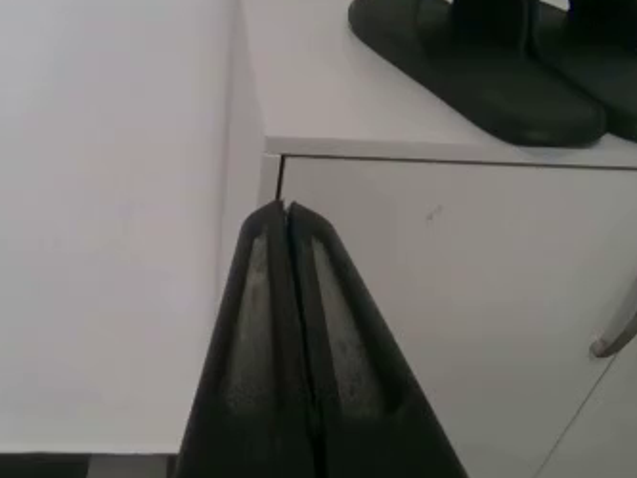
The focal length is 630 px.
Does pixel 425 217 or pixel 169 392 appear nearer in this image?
pixel 425 217

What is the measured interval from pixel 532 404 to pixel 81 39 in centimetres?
44.9

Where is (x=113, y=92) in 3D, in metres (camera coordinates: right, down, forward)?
(-0.181, -0.130, 0.529)

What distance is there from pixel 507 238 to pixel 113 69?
35.9cm

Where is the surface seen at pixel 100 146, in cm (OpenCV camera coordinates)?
(-20.3, -8.7, 55.5)

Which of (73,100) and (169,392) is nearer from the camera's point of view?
(73,100)

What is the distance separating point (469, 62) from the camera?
0.35m

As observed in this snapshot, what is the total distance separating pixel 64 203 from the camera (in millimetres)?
582

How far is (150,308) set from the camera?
67.5cm

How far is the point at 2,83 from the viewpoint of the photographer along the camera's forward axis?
19.95 inches

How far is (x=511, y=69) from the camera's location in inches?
13.80

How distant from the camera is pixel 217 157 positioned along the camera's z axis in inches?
22.81

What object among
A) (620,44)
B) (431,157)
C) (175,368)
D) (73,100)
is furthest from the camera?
(175,368)

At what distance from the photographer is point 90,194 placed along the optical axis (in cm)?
58.1

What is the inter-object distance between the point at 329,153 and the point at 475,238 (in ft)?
0.33

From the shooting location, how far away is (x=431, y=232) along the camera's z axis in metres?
0.33

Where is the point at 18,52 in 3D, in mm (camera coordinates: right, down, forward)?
(-254, -158, 495)

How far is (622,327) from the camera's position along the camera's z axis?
1.290 feet

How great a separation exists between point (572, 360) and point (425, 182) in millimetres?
189

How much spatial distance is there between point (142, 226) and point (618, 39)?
1.411ft

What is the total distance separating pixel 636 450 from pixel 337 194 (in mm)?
362

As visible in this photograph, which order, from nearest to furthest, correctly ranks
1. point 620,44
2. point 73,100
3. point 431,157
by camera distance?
1. point 431,157
2. point 620,44
3. point 73,100

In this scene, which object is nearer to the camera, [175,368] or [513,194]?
[513,194]
